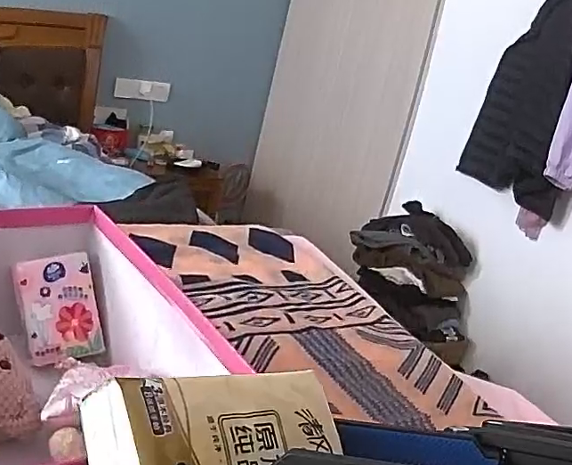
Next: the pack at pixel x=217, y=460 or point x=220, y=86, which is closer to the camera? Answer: the pack at pixel x=217, y=460
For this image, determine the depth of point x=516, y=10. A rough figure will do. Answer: around 1.6 m
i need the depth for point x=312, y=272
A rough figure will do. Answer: around 0.7 m
